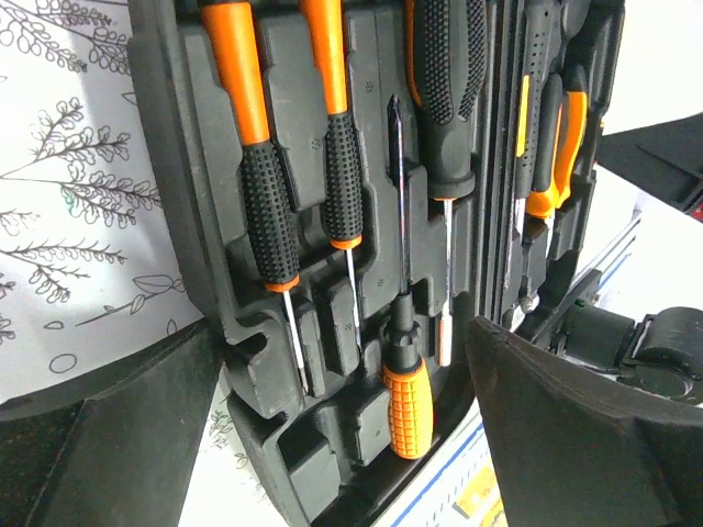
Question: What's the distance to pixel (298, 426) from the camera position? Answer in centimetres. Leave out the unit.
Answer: 17.3

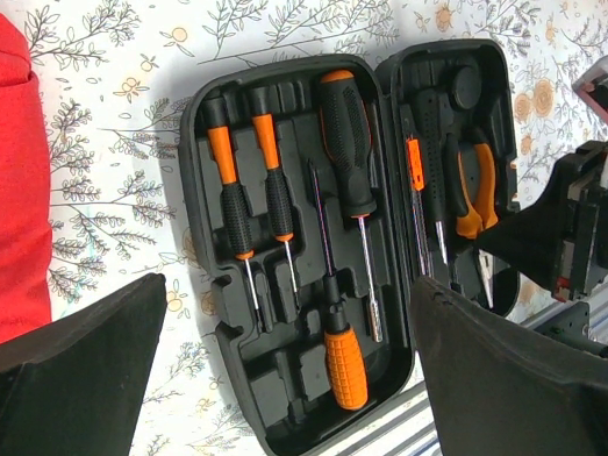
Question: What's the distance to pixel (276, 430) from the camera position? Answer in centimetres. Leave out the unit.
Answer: 30.4

